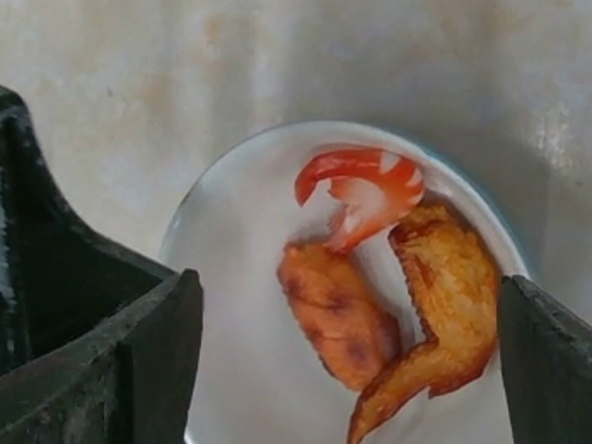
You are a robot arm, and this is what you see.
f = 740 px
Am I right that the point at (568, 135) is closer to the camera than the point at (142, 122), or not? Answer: Yes.
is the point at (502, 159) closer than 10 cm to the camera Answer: No.
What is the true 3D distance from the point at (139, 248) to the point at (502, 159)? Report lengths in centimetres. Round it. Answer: 20
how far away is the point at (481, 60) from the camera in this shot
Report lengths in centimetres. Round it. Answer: 30
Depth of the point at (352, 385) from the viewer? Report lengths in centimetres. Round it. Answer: 31
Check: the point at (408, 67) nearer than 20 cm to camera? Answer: No.
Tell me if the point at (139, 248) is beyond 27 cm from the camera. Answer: Yes.
